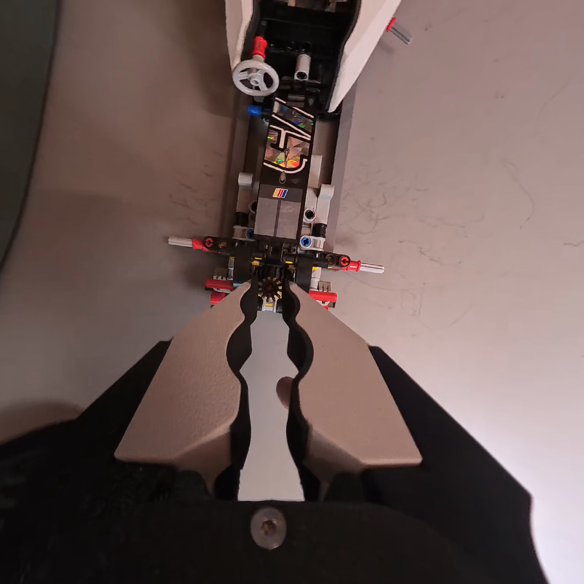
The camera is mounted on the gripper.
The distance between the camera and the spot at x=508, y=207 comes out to 223 mm.
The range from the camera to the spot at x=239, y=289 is 123 mm.
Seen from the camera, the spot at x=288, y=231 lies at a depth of 154 mm.
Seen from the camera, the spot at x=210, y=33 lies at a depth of 210 mm.
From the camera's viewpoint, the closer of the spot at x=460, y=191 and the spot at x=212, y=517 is the spot at x=212, y=517.
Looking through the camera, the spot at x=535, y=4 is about 227 mm away.
